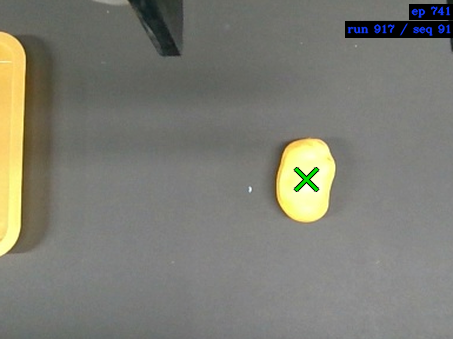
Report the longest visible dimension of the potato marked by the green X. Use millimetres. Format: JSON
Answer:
{"estimate_mm": 92}
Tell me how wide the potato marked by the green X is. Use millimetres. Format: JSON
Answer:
{"estimate_mm": 62}
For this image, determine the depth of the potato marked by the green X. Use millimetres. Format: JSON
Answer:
{"estimate_mm": 489}
